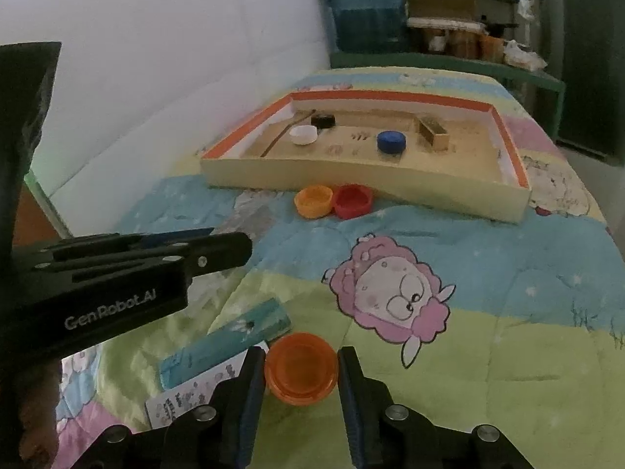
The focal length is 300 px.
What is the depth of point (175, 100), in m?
0.336
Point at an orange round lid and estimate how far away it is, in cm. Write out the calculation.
Location: (302, 367)
Endpoints: (301, 332), (301, 405)
Size in pixels = 405 - 332 = 73 px
Actual size ≈ 2.9 cm
Depth = focal length * actual size / size in pixels = 300 * 2.9 / 73 = 11.9 cm
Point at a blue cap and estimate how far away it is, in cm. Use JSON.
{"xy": [391, 142], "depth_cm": 26.8}
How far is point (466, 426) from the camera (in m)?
0.113
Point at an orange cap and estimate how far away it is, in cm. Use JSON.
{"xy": [313, 201], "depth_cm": 23.5}
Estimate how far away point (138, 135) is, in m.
0.298
